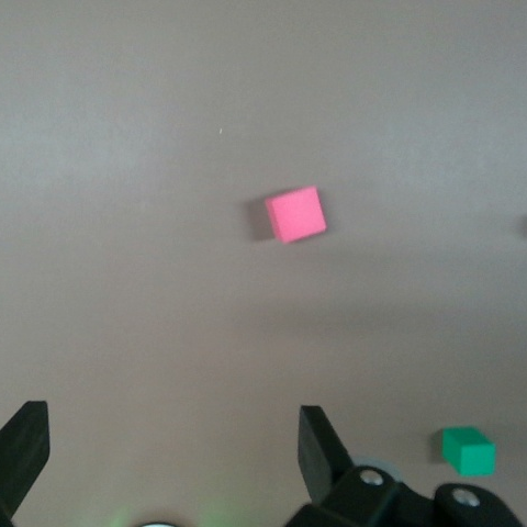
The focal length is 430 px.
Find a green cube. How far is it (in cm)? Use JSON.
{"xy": [467, 449], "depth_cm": 62.5}
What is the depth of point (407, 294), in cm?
63.2
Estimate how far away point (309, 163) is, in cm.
60.1
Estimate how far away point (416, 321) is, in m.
0.639
